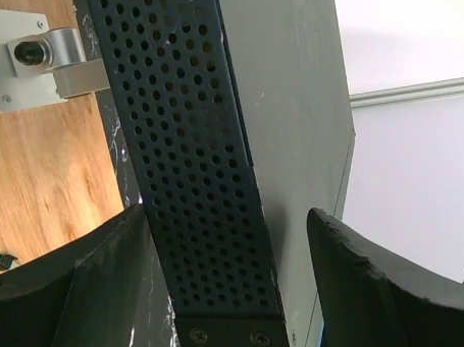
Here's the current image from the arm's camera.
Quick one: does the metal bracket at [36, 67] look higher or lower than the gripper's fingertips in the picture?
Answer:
higher
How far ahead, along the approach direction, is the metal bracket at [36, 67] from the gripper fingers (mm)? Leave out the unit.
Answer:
244
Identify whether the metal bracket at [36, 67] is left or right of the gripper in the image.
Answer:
left
